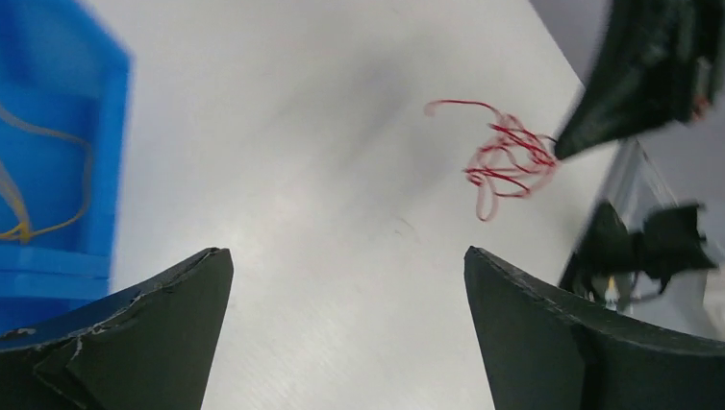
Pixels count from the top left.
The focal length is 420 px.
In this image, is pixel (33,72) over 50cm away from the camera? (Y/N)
N.
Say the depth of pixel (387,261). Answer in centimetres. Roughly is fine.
42cm.
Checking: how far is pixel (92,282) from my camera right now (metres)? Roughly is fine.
0.23m.
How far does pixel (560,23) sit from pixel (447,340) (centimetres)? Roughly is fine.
58cm.
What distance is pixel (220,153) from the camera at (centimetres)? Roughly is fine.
35cm.
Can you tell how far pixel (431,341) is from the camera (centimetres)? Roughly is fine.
43cm.
